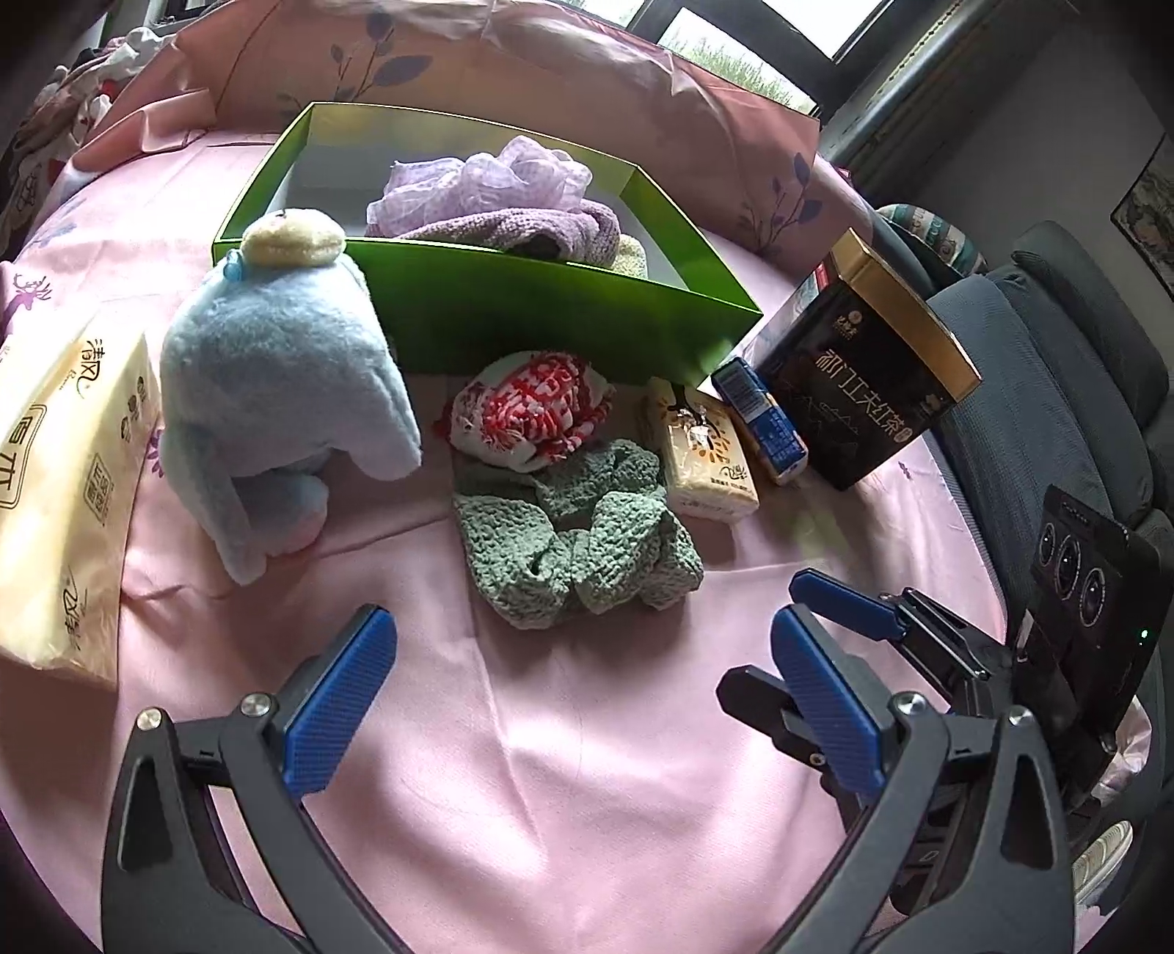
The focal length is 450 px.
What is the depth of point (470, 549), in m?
0.150
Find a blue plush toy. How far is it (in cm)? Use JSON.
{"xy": [279, 372], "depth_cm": 7.7}
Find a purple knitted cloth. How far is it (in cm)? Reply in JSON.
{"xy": [585, 236], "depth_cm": 17.9}
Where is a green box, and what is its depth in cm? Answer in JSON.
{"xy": [454, 310], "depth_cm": 16.9}
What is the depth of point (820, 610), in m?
0.182
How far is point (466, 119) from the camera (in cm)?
23.3
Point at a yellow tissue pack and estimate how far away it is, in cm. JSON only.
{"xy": [690, 432], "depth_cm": 21.8}
